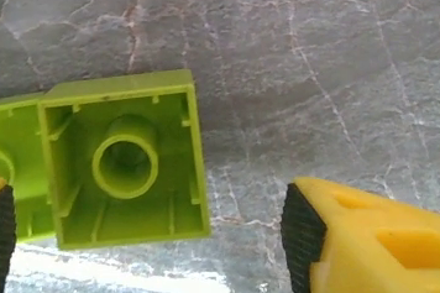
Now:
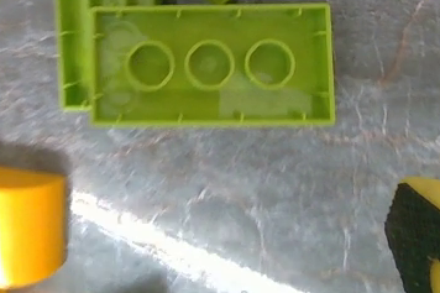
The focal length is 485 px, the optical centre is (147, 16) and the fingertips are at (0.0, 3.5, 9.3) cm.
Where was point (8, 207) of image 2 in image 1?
out of view
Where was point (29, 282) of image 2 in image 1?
out of view
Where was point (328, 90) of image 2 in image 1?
[51, 199]
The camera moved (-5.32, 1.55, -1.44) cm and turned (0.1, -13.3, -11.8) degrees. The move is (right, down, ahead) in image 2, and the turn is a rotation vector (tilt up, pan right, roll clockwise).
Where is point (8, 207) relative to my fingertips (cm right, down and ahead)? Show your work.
Same point in image 1: out of view, so can't triangulate
Estimated depth ≈ 15.0 cm
Right of the camera = (x - centre x) × depth / focal length = (8 - 147) × 15.0 / 485 = -4.3 cm
Down from the camera = (y - centre y) × depth / focal length = (207 - 16) × 15.0 / 485 = 5.9 cm
From the fingertips = (right, down, depth) - fingertips = (-4.3, 5.9, 15.0) - (0.0, 3.5, 9.3) = (-4.3, 2.4, 5.7) cm
Between the fingers? no
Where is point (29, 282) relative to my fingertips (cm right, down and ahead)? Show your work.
Same point in image 1: out of view, so can't triangulate
Estimated depth ≈ 15.3 cm
Right of the camera = (x - centre x) × depth / focal length = (29 - 147) × 15.3 / 485 = -3.7 cm
Down from the camera = (y - centre y) × depth / focal length = (282 - 16) × 15.3 / 485 = 8.4 cm
From the fingertips = (right, down, depth) - fingertips = (-3.7, 8.4, 15.3) - (0.0, 3.5, 9.3) = (-3.7, 4.9, 6.0) cm
Between the fingers? no
